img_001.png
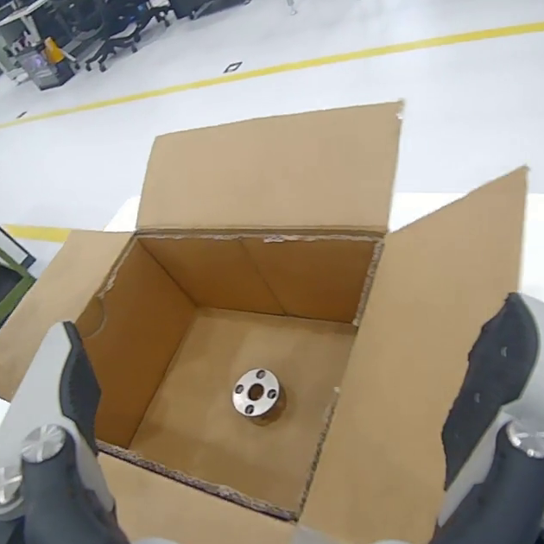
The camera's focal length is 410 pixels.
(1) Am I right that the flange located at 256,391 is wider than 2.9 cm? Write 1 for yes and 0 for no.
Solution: 1
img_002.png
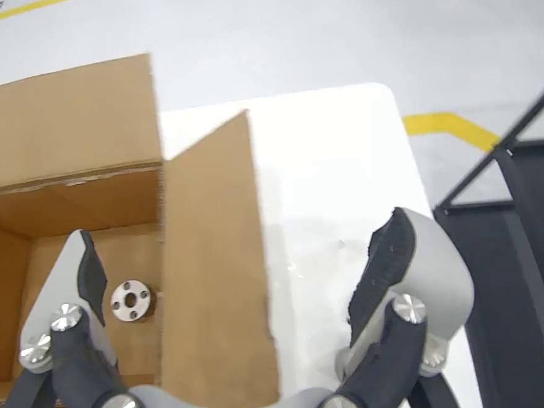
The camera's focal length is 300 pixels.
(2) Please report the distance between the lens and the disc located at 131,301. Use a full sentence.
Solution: The camera's distance to the disc located at 131,301 comes out to 41.6 cm.
